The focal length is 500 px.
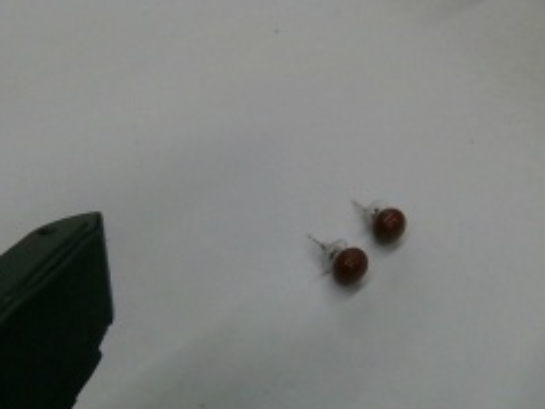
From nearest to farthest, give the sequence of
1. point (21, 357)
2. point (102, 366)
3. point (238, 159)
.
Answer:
1. point (21, 357)
2. point (102, 366)
3. point (238, 159)

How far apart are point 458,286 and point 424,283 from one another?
11mm

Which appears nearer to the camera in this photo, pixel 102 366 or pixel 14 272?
pixel 14 272

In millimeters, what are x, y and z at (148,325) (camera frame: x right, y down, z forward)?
(-34, 33, 138)

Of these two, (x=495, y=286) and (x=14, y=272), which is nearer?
(x=14, y=272)

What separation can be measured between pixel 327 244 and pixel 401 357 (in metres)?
0.04

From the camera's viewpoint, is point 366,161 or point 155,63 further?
point 155,63

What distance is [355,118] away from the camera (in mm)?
193

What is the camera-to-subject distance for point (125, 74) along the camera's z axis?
0.20 meters

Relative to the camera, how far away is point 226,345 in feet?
0.44

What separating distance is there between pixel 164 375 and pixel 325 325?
0.149 ft

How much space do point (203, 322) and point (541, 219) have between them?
117 mm

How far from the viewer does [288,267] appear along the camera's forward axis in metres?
0.15

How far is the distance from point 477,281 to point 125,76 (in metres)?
0.15

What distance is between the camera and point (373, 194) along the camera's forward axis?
170 mm

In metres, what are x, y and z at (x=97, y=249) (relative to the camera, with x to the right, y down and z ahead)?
(-0.029, 0.008, 0.085)

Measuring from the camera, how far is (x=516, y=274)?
0.15 m

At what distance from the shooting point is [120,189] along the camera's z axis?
16.6cm

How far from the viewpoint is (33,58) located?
20.5 centimetres

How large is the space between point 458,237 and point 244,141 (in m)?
0.08

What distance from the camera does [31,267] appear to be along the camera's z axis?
0.227ft

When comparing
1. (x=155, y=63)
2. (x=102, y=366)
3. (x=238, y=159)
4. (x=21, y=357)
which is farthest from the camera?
(x=155, y=63)

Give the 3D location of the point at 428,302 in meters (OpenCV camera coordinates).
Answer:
(0.046, 0.029, 0.146)
